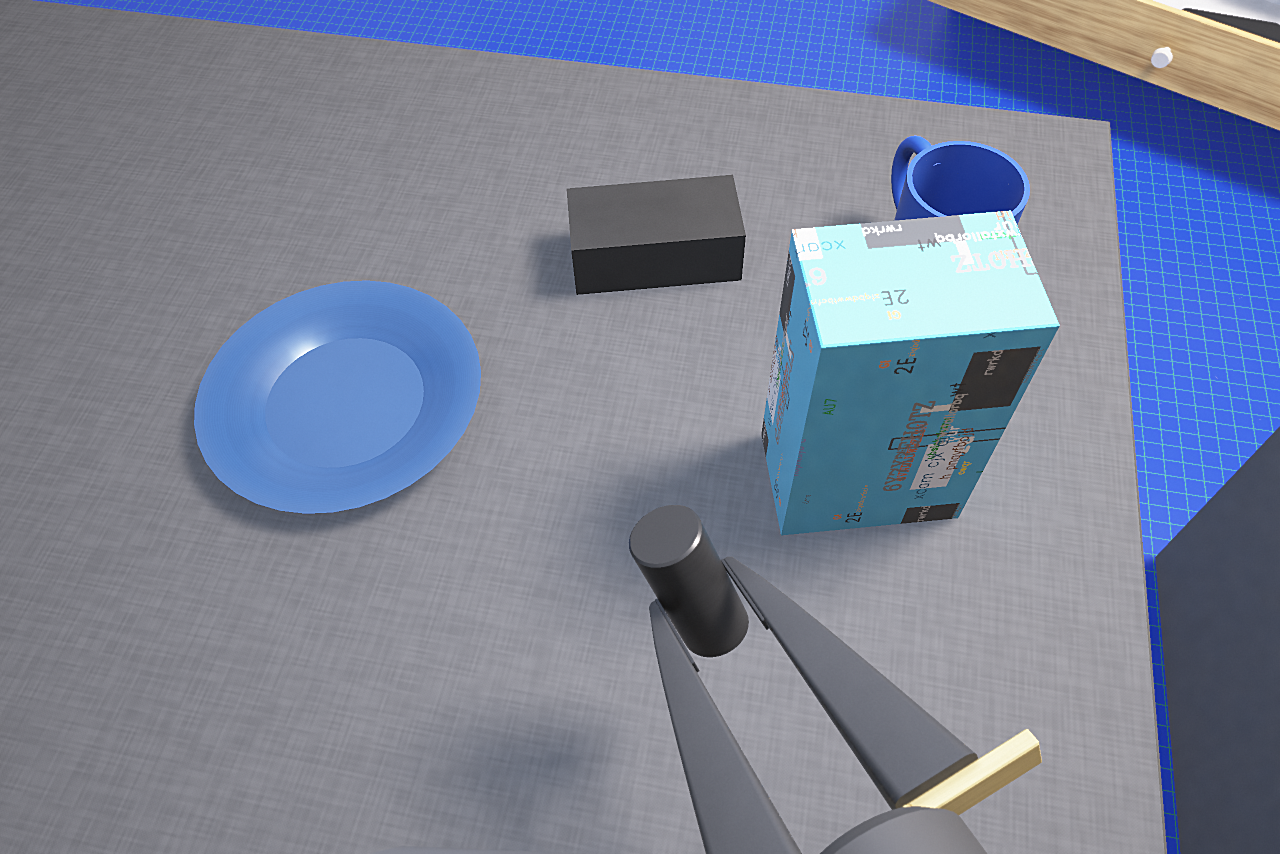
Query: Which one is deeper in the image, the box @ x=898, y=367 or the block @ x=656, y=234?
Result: the block
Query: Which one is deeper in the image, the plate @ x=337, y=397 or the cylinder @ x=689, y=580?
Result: the plate
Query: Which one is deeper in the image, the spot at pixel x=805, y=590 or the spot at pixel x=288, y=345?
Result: the spot at pixel x=288, y=345
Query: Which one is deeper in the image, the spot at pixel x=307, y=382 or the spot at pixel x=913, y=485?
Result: the spot at pixel x=307, y=382
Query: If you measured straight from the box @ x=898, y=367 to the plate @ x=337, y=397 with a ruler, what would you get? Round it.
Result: 34 cm
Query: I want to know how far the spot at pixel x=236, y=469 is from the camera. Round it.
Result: 55 cm
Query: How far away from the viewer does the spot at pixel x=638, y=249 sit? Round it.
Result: 60 cm
